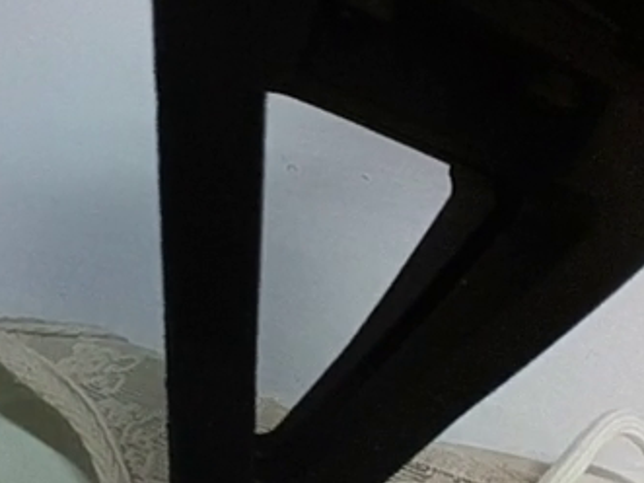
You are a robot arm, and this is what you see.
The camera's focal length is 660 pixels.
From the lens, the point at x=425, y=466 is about 4.7in away.
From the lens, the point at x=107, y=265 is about 9.2in away.
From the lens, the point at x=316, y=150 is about 10.1in away.
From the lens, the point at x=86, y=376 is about 4.9in away.
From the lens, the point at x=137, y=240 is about 9.4in away.
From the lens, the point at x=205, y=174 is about 2.4in away.
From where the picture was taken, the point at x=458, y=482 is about 4.6in away.
